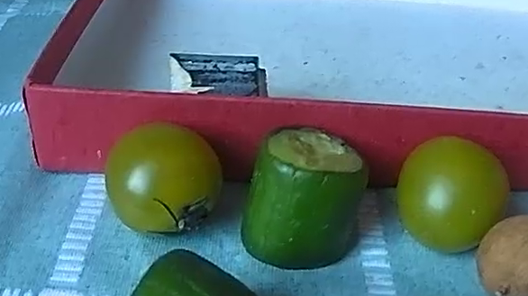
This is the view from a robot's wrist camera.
Operator: Which would be the incorrect pick if the instruction was 'take the one on the left in this view', the green tomato near (450, 180) or the cucumber stub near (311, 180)?
Robot: the green tomato
Operator: With the camera turned upside down around its lens axis, which side of the cucumber stub would the green tomato near (450, 180) be on, left or right?
Robot: left
